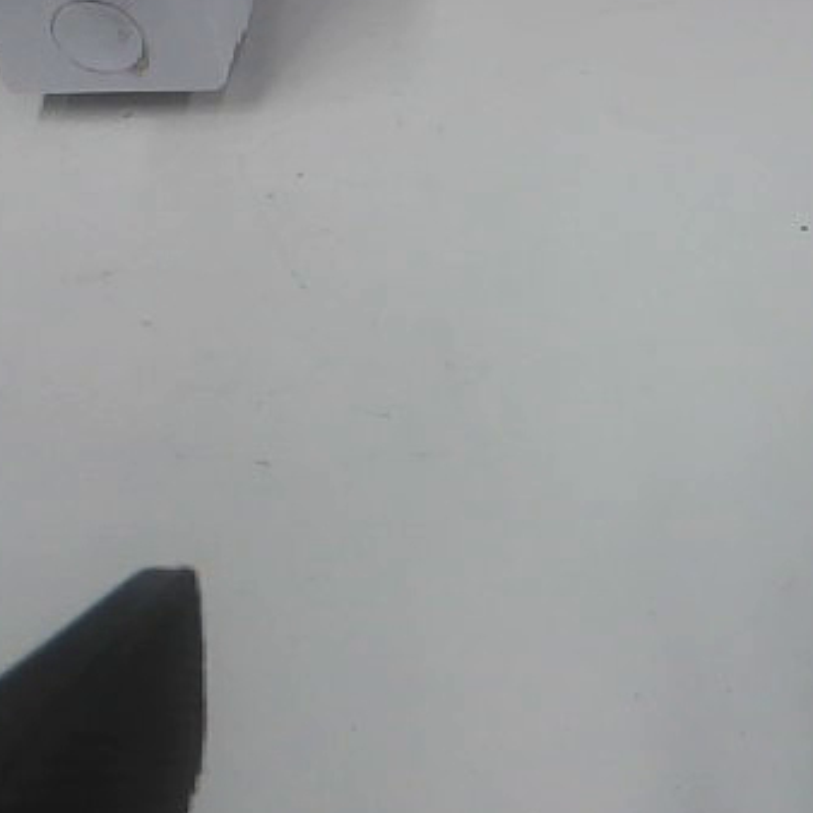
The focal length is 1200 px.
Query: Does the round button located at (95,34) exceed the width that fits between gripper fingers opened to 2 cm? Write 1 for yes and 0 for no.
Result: 1
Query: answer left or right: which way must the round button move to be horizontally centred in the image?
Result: right
